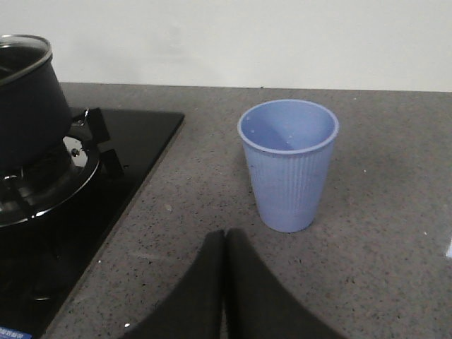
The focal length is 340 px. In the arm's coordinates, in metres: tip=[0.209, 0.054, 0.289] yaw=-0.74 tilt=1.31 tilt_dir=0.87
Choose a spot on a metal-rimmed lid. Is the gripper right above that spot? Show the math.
Metal-rimmed lid: at (24, 53)
Spot straight below the gripper: below the picture
Error right in the picture ≈ -0.226 m
Error up in the picture ≈ 0.315 m
Picture right, in the arm's axes = (cos(yaw), sin(yaw)) = (cos(-0.74), sin(-0.74)) = (0.738, -0.674)
Picture up, in the arm's axes = (-sin(yaw), cos(yaw)) = (0.674, 0.738)
Move = error right × picture right + error up × picture up = -0.226 × (0.738, -0.674) + 0.315 × (0.674, 0.738) = (0.046, 0.385) m
Goal = tip + move = (0.209, 0.054) + (0.046, 0.385) = (0.255, 0.439) m
Length of the move = √(0.046² + 0.385²) = 0.388 m
Lined up (within 0.02 m)? 0.388 ≥ 0.02, so no
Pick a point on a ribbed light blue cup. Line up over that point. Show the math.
Ribbed light blue cup: at (287, 135)
Spot straight below the gripper: below the picture
Error right in the picture ≈ 0.048 m
Error up in the picture ≈ 0.206 m
Picture right, in the arm's axes = (cos(yaw), sin(yaw)) = (cos(-0.74), sin(-0.74)) = (0.738, -0.674)
Picture up, in the arm's axes = (-sin(yaw), cos(yaw)) = (0.674, 0.738)
Move = error right × picture right + error up × picture up = 0.048 × (0.738, -0.674) + 0.206 × (0.674, 0.738) = (0.174, 0.120) m
Goal = tip + move = (0.209, 0.054) + (0.174, 0.120) = (0.383, 0.174) m
Length of the move = √(0.174² + 0.120²) = 0.211 m
Lined up before moving (within 0.02 m)? 0.211 ≥ 0.02, so no
